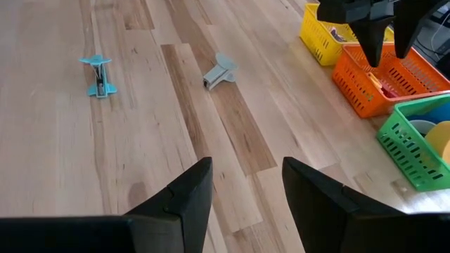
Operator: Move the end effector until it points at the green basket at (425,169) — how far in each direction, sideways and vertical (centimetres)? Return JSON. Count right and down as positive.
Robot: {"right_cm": 22, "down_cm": 9}
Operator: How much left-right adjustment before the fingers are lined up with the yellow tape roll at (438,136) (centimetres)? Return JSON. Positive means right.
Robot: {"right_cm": 22}
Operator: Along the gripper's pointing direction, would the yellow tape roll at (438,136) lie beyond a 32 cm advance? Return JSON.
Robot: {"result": false}
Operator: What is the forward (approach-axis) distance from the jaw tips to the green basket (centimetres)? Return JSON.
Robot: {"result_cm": 14}
